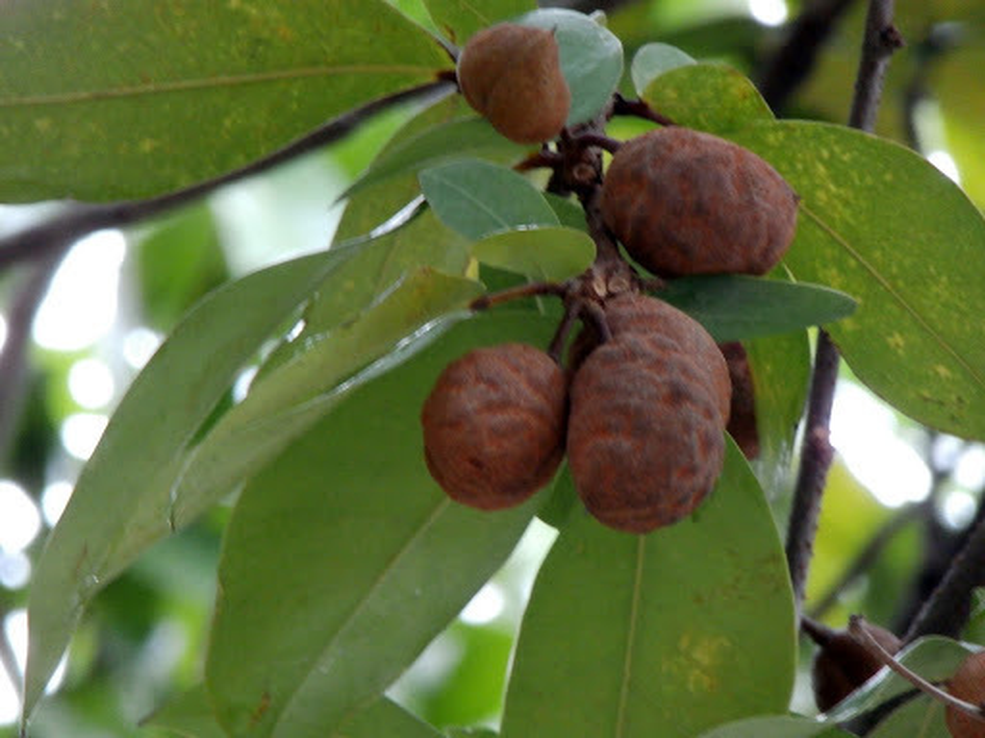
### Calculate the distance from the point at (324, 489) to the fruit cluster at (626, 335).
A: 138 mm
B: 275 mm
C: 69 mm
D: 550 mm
C

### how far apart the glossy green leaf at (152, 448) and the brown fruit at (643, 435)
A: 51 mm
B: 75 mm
B

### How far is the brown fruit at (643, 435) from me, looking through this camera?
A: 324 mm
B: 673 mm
A

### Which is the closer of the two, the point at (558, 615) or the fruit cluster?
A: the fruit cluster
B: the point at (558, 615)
A

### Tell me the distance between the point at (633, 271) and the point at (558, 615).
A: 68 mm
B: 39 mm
A

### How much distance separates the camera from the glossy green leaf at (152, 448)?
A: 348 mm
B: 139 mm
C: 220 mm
A

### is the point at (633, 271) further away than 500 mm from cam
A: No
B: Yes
A

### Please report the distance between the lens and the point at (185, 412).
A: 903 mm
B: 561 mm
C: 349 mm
C

